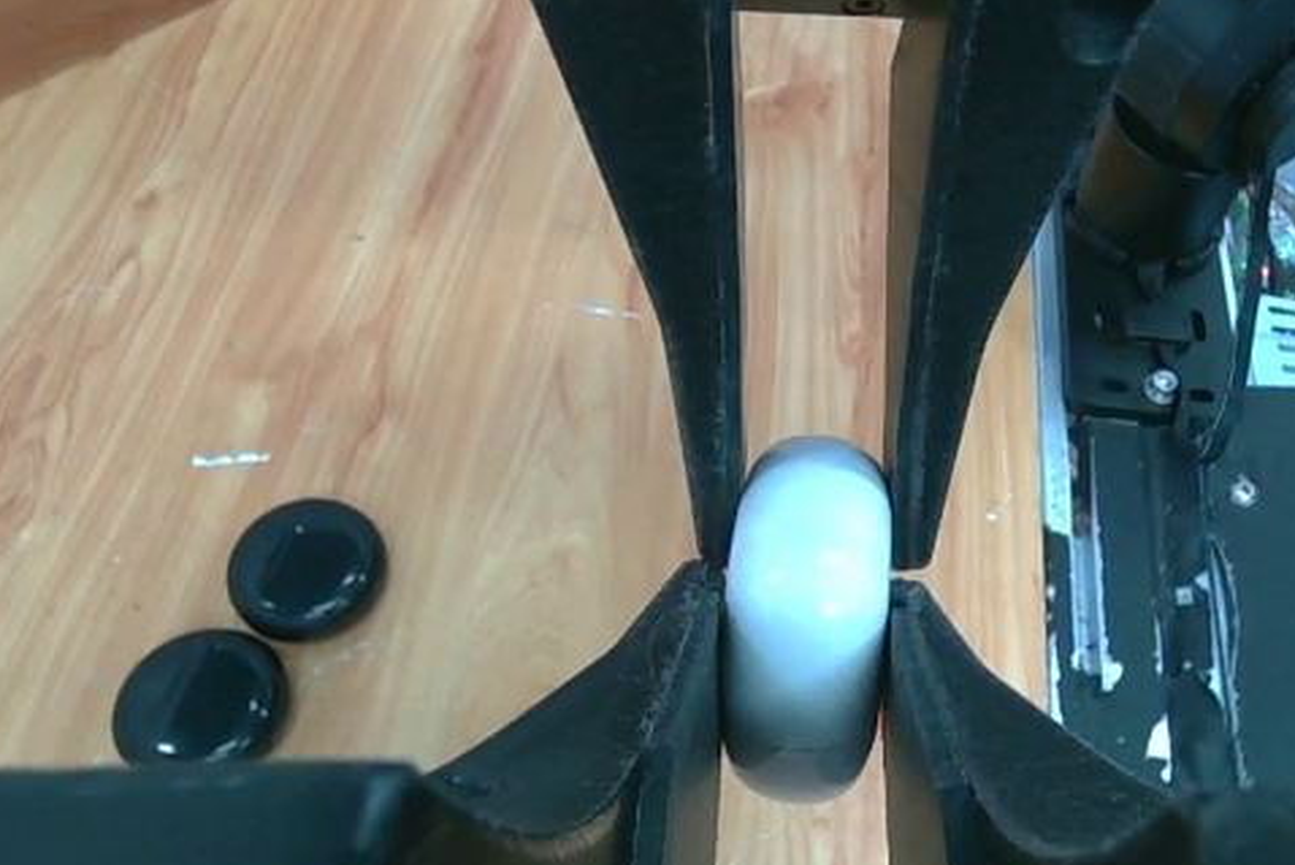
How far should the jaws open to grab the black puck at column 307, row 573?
4.8 cm

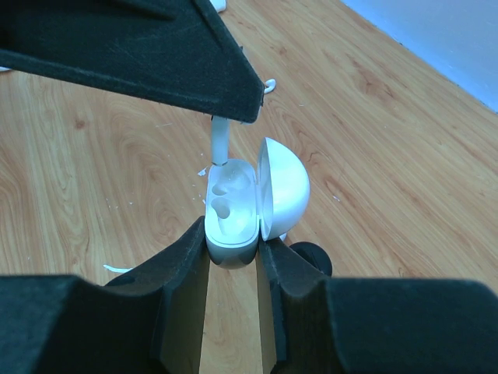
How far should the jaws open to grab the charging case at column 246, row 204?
4.3 cm

